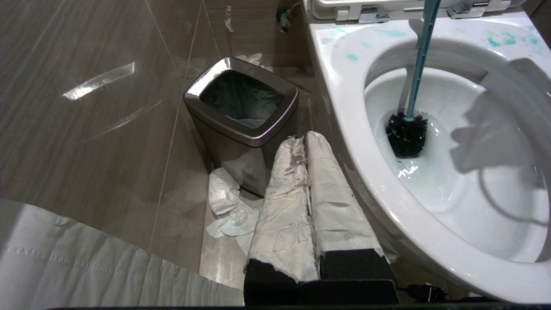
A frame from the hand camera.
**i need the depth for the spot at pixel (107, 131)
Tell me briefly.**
37.6 centimetres, roughly.

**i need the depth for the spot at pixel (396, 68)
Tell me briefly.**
54.9 centimetres, roughly.

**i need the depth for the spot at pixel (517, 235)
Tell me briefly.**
40.8 centimetres, roughly.

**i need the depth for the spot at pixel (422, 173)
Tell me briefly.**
56.1 centimetres, roughly.

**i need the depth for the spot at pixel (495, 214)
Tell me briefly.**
45.5 centimetres, roughly.

